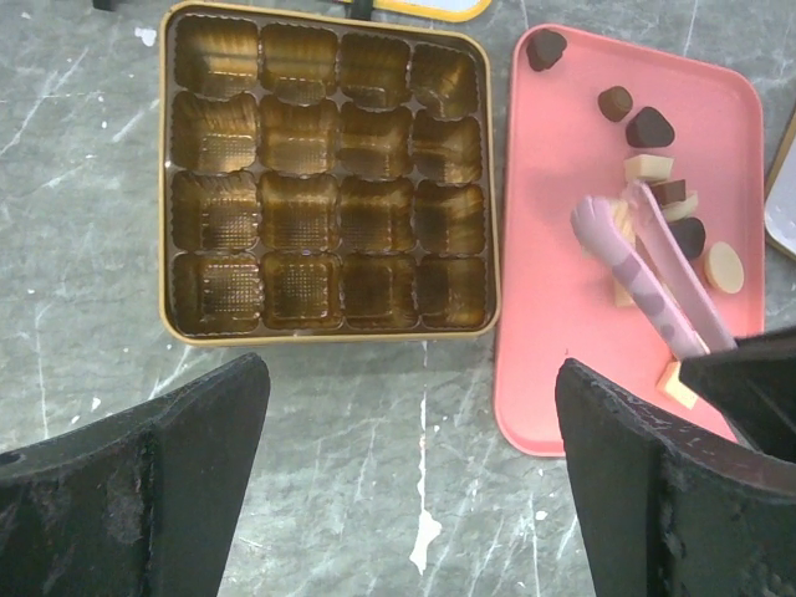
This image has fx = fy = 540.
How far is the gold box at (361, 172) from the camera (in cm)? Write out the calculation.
Physical size ≈ 18.2 cm
Edges: (159, 172), (493, 172)
Size in the image = 493 - 159 = 334 px
Distance from the camera = focal length · physical size / size in the image = 540 · 18.2 / 334 = 29.4 cm
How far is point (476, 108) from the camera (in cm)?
32.5
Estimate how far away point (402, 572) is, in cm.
33.8
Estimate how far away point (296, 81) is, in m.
0.317
